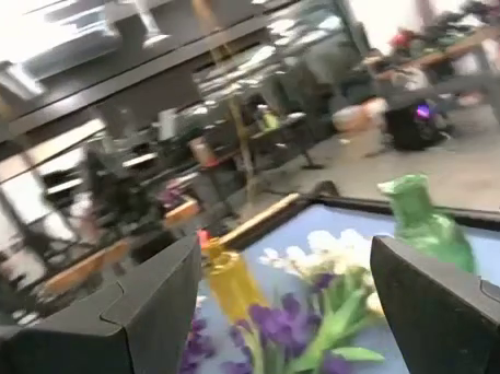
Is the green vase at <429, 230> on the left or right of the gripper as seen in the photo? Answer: right
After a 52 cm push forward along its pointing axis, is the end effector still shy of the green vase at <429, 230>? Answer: no
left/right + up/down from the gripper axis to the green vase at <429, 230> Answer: right by 15.1 cm and down by 9.5 cm
